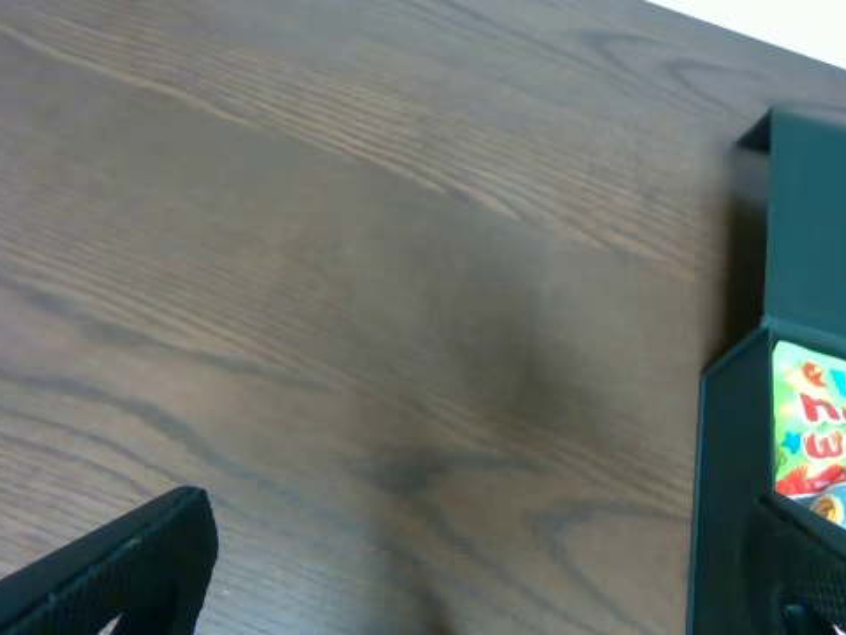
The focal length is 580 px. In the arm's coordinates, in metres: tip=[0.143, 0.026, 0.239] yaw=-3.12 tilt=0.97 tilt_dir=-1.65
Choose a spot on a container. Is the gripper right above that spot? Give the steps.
Container: at (734, 440)
Going straight down, the gripper lands at: (398, 597)
Gap right in the image ≈ 0.192 m
Gap up in the image ≈ 0.087 m
Image right, in the arm's axes = (cos(yaw), sin(yaw)) = (cos(-3.12), sin(-3.12)) = (-1.000, -0.022)
Image up, in the arm's axes = (-sin(yaw), cos(yaw)) = (0.022, -1.000)
Move = gap right × image right + gap up × image up = 0.192 × (-1.000, -0.022) + 0.087 × (0.022, -1.000) = (-0.190, -0.091) m
New position = tip + move = (0.143, 0.026) + (-0.190, -0.091) = (-0.047, -0.065) m
Distance to move = √((-0.190)² + (-0.091)²) = 0.211 m
Lined up (within 0.02 m)? 0.211 ≥ 0.02, so no
